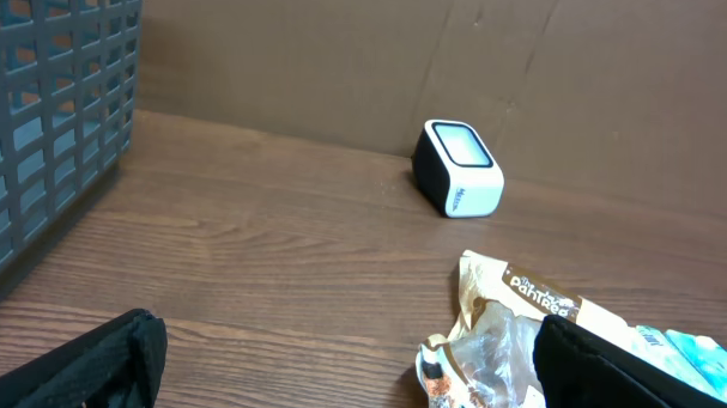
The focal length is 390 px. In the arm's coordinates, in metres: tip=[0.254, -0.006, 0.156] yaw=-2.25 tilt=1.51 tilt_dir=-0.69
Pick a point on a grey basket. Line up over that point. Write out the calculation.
Grey basket: at (49, 28)
Spot straight below the gripper: below the image
Error right in the image ≈ -0.178 m
Error up in the image ≈ 0.175 m
Image right, in the arm's axes = (cos(yaw), sin(yaw)) = (cos(-2.25), sin(-2.25)) = (-0.628, -0.778)
Image up, in the arm's axes = (-sin(yaw), cos(yaw)) = (0.778, -0.628)
Move = error right × image right + error up × image up = -0.178 × (-0.628, -0.778) + 0.175 × (0.778, -0.628) = (0.248, 0.029) m
Target = tip + move = (0.254, -0.006) + (0.248, 0.029) = (0.502, 0.023) m
Distance to move = √(0.248² + 0.029²) = 0.250 m
Already lined up (within 0.02 m)? 0.250 ≥ 0.02, so no
